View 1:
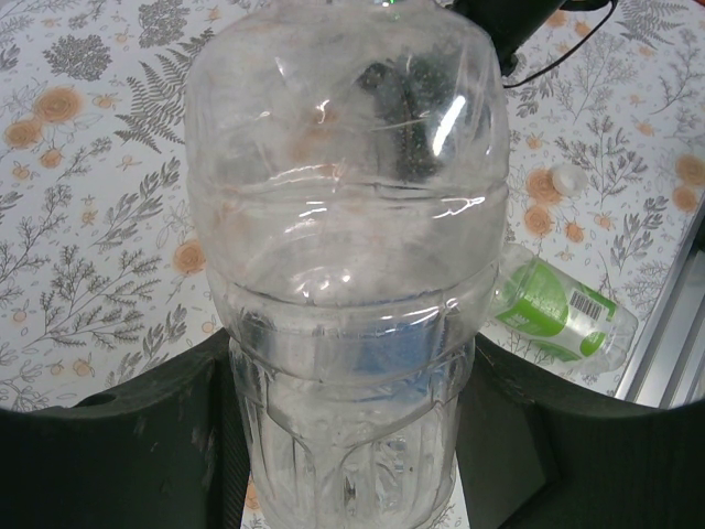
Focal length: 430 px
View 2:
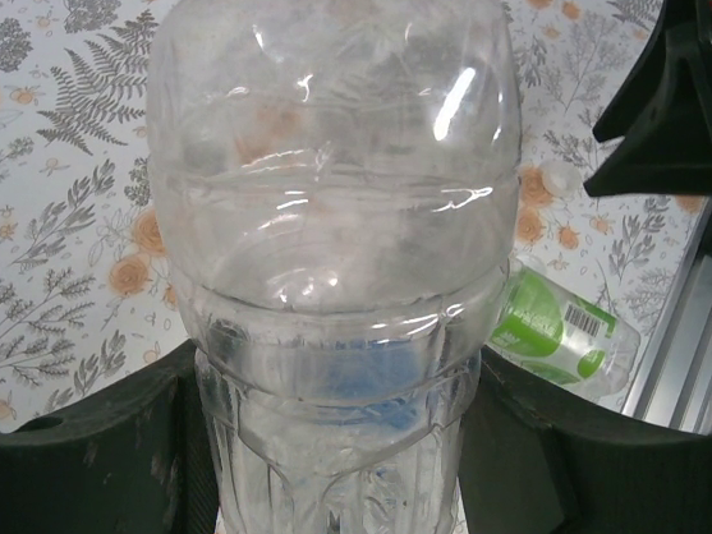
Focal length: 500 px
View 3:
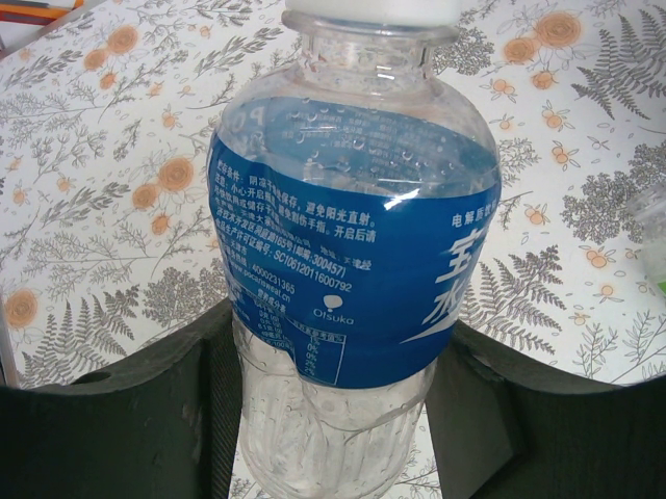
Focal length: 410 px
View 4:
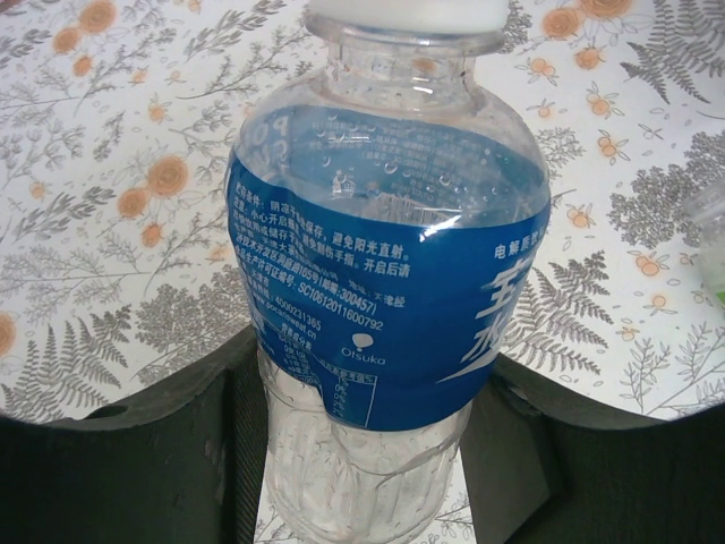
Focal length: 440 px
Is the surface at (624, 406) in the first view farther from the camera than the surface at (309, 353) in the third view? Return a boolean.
false

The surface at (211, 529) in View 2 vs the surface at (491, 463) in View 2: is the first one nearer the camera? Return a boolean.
false

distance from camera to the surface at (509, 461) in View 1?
7.8 centimeters

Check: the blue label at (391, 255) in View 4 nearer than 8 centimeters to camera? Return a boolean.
true

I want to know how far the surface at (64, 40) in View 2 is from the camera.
42.6 centimeters

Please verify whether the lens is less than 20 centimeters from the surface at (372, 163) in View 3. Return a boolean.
true

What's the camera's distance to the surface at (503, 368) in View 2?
10.5 centimeters

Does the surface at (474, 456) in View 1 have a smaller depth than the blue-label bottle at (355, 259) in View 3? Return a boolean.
false

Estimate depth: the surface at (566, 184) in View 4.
34.6 centimeters

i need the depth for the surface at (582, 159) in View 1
45.9 centimeters

